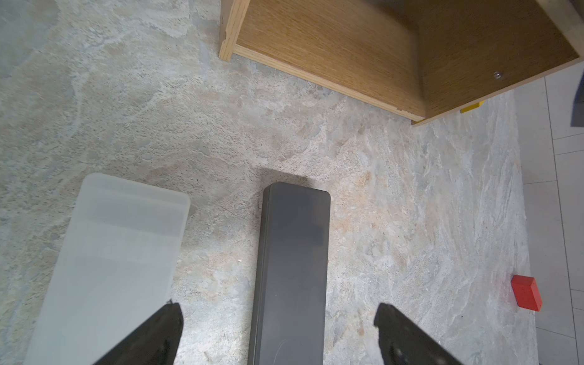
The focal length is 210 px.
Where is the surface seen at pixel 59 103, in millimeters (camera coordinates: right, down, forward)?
(-167, -54, 144)

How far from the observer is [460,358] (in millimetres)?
340

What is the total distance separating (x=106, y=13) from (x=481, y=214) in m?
0.609

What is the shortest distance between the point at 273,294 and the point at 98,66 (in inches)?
8.72

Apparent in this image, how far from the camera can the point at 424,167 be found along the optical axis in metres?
0.351

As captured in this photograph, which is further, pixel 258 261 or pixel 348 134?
pixel 348 134

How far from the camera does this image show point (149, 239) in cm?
14.1

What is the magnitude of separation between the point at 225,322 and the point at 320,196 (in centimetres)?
13.8

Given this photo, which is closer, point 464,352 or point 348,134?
point 348,134

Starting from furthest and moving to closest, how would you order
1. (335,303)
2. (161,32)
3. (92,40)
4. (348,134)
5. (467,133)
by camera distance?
(467,133)
(348,134)
(335,303)
(161,32)
(92,40)

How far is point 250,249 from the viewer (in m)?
0.198

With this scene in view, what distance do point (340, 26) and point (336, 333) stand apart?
33.4cm

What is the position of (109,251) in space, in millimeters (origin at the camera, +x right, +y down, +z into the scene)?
(-120, 42, 131)

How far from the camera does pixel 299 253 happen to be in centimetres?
19.7

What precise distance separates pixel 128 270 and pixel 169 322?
0.084 m

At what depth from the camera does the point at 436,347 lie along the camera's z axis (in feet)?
0.224

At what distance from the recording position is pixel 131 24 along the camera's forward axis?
0.173 metres

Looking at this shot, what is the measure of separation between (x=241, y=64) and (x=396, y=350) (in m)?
0.238

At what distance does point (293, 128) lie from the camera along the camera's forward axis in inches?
9.40

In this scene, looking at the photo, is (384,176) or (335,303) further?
(384,176)

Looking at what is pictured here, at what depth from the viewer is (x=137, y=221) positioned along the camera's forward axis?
0.139m

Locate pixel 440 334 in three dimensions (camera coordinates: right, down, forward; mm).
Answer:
(223, 214, 322)

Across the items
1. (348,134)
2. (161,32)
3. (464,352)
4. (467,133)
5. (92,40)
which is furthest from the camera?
(467,133)
